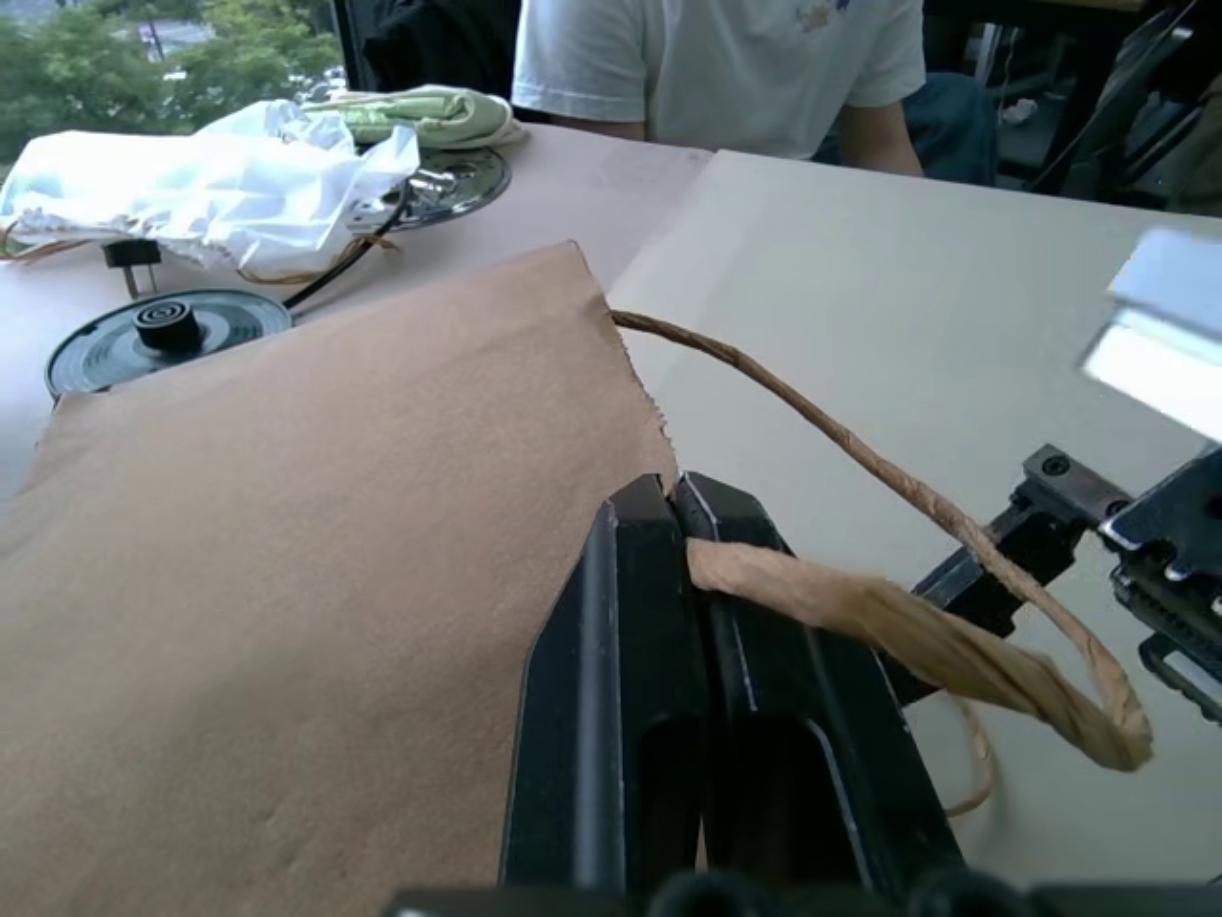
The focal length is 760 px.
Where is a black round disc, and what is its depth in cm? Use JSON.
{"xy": [104, 354], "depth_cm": 38.1}
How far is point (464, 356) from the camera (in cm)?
14.6
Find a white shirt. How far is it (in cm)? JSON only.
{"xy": [718, 75], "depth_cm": 78.8}
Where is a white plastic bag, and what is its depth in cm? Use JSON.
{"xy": [256, 191], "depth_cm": 46.7}
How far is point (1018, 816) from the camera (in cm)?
22.0
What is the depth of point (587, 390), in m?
0.131
